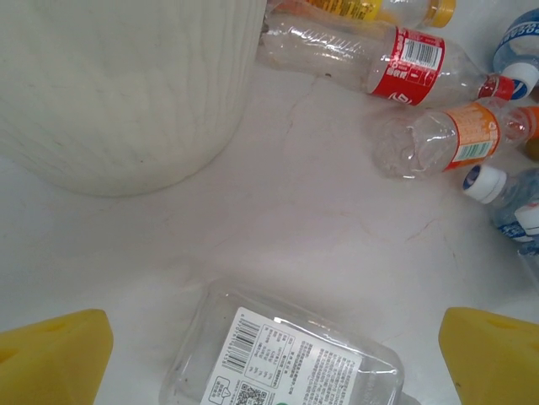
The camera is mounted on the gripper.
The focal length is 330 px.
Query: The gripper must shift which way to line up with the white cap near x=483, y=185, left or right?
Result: right
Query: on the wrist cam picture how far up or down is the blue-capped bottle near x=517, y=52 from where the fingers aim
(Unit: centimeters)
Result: up by 6.4
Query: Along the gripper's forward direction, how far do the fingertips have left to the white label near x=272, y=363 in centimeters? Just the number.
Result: 7.0
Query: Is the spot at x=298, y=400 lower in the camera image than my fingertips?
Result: yes
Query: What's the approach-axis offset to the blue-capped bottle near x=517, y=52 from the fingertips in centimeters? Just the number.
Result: 28.9
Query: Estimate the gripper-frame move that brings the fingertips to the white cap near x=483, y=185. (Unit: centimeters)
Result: right by 17.9; down by 3.6; forward by 19.0
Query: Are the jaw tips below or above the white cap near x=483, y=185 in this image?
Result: below
